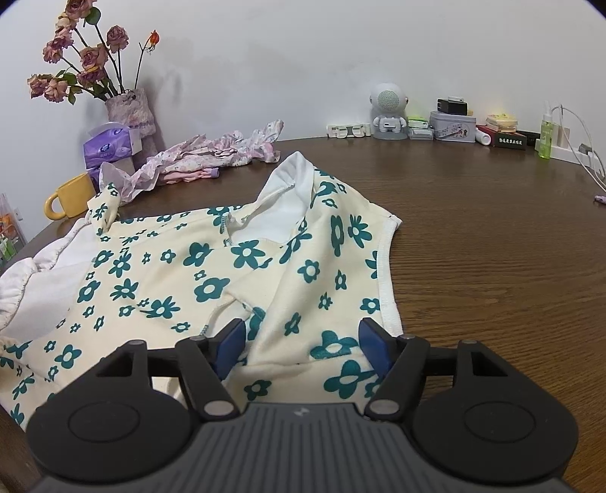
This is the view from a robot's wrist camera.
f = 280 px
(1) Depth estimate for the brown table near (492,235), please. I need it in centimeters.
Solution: Somewhere near 23 centimeters.
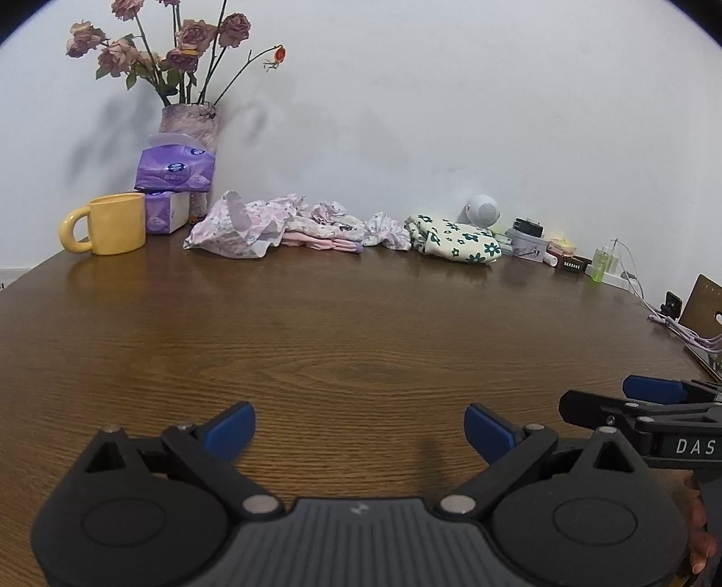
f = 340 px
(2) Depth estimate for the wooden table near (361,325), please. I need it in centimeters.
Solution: Somewhere near 30 centimeters.
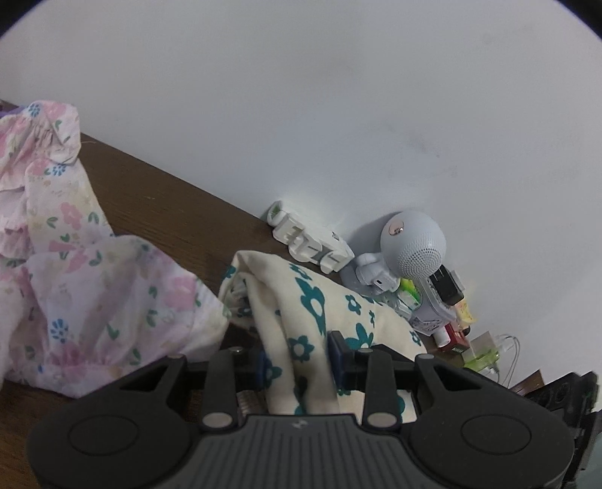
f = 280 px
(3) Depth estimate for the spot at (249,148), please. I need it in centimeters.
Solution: Somewhere near 25 centimeters.
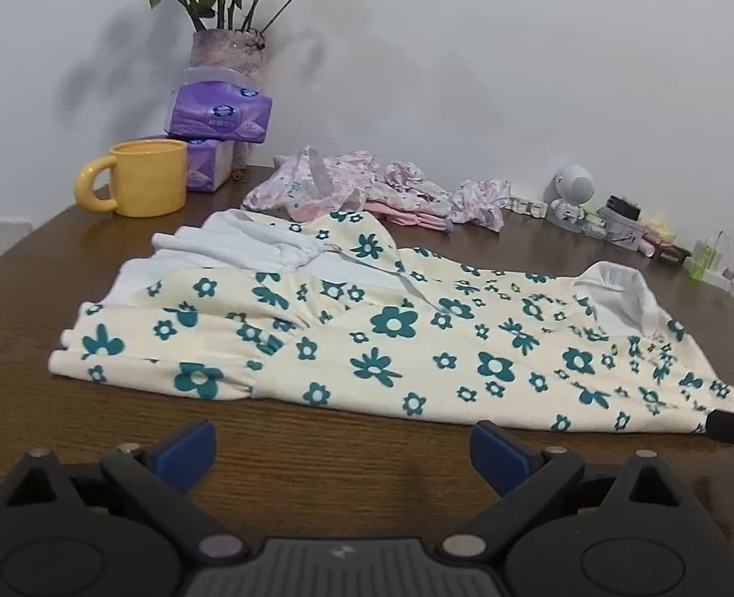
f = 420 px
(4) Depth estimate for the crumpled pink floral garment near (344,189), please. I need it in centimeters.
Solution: Somewhere near 46 centimeters.
